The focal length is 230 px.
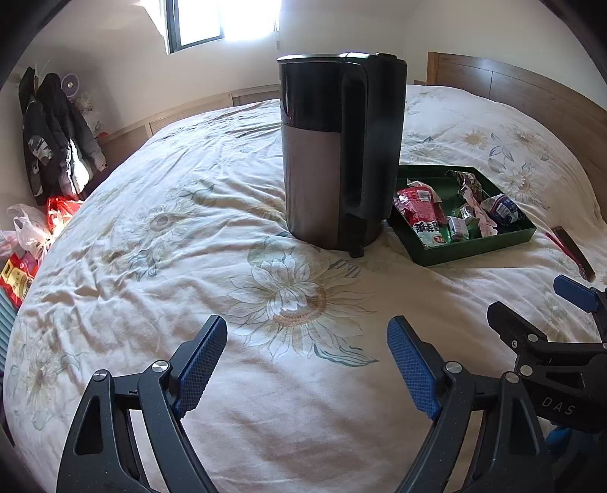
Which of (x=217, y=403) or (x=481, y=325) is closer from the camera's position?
(x=217, y=403)

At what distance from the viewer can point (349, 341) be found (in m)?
0.19

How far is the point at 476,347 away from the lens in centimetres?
16.1

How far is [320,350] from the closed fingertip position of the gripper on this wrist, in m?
0.07

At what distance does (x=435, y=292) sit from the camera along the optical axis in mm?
220

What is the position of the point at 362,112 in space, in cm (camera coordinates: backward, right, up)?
(-16.7, 4.8, 12.3)

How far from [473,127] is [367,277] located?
2.118 feet

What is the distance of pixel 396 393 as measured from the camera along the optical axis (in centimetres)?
14.6

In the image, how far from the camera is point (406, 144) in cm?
56.8

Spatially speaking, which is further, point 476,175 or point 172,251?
point 476,175

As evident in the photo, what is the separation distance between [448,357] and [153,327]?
11.51 inches

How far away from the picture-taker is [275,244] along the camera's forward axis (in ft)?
0.96

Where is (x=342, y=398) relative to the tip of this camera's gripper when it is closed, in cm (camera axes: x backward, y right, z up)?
(-1.5, 2.7, -6.9)

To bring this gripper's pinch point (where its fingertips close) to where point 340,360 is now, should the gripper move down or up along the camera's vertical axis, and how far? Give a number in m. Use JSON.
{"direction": "down", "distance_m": 0.050}

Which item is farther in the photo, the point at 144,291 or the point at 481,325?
the point at 144,291

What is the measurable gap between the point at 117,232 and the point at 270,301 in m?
0.35

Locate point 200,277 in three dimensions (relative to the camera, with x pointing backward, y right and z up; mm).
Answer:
(-254, -123, -25)

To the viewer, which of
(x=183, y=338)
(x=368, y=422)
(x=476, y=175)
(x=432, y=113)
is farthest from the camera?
(x=432, y=113)

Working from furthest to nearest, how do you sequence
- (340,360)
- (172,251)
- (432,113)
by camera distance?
(432,113), (172,251), (340,360)

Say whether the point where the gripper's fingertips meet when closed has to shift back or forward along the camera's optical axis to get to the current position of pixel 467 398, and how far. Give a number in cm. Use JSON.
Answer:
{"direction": "back", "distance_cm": 7.9}

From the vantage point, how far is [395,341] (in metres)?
0.10

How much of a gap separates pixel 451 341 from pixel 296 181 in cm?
23.7

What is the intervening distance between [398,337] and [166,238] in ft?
1.11

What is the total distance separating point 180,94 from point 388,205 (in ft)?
7.00

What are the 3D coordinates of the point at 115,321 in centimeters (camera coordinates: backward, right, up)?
(-21.2, -23.9, -8.2)

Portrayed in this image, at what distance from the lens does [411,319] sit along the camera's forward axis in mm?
199

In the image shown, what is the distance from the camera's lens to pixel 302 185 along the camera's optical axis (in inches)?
10.26
